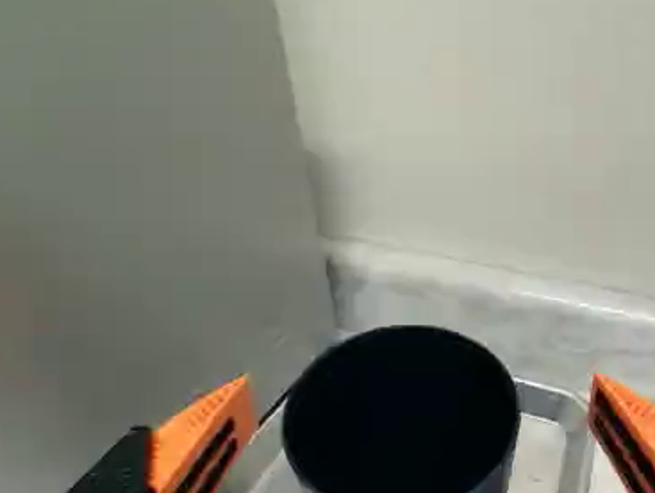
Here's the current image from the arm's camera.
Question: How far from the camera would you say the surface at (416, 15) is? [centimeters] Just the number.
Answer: 30.8

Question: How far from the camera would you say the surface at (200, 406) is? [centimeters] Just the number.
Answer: 16.1

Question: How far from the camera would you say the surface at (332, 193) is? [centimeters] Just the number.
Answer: 42.4

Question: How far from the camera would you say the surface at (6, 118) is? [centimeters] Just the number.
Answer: 19.0

